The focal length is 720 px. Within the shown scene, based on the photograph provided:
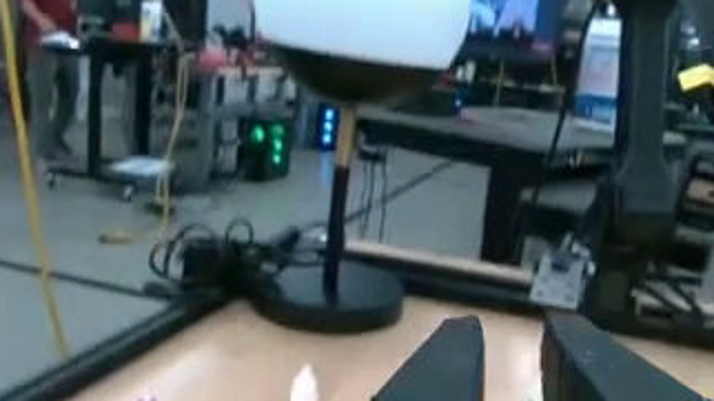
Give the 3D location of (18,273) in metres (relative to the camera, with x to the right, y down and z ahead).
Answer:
(-1.457, 0.320, 3.294)

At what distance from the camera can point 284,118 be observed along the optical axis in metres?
4.997

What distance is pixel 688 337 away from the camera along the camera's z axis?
0.701 meters

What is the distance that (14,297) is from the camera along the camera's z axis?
9.879 ft

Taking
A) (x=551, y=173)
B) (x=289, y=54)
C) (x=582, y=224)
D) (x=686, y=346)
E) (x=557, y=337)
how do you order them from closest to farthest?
(x=557, y=337), (x=289, y=54), (x=686, y=346), (x=582, y=224), (x=551, y=173)

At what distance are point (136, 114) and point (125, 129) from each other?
234 millimetres

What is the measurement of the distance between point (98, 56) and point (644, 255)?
423.0 cm

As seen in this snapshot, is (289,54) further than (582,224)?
No

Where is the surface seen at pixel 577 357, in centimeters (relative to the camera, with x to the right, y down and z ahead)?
(2.7, 1.9, 8.4)

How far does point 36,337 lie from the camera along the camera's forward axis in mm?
2675

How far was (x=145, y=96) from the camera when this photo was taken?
468.2cm

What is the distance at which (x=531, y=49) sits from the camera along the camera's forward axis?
1677 mm

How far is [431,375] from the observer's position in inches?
3.19

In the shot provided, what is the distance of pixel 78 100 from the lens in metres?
4.857

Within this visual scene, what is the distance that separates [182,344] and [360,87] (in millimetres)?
264

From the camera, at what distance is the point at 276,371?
585mm

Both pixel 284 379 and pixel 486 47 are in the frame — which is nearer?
pixel 284 379

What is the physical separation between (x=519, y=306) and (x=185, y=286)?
1.114ft

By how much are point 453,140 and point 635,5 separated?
57.5 centimetres

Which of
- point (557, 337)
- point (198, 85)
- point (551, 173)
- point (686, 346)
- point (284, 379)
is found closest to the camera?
point (557, 337)

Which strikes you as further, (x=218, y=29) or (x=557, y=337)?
(x=218, y=29)

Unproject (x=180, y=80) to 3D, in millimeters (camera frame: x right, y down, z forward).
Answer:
(-1039, -717, 4454)

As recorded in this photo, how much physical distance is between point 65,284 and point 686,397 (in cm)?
340.1
